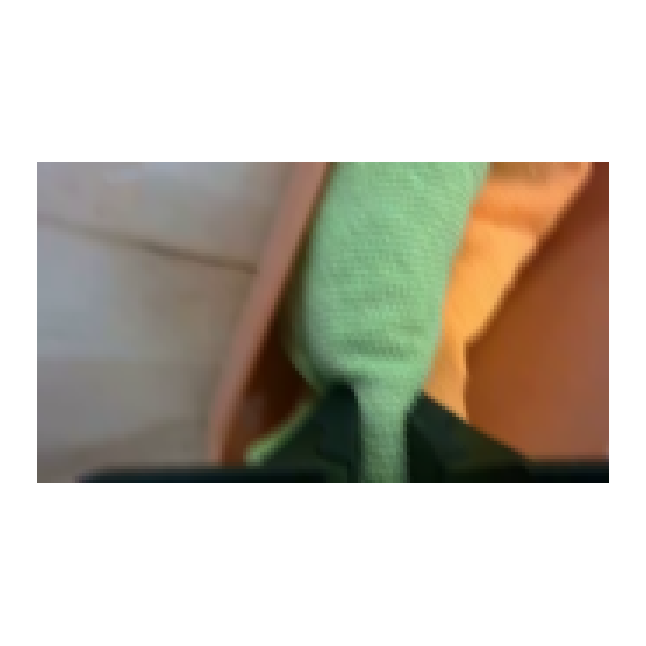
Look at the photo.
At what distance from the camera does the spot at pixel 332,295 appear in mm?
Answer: 89
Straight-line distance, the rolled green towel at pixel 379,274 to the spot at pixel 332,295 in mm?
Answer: 13
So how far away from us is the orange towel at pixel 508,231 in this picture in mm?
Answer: 134
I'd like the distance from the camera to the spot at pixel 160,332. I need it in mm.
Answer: 129
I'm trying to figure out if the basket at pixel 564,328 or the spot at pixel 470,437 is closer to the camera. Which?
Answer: spot at pixel 470,437
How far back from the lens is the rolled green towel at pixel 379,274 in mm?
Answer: 86
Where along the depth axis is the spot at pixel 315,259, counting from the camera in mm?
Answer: 93
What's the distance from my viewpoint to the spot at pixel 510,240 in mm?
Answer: 134
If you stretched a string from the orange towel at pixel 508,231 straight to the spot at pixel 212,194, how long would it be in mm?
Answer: 112
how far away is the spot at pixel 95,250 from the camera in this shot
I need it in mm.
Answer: 116
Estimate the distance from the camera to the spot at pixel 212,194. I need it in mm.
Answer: 127
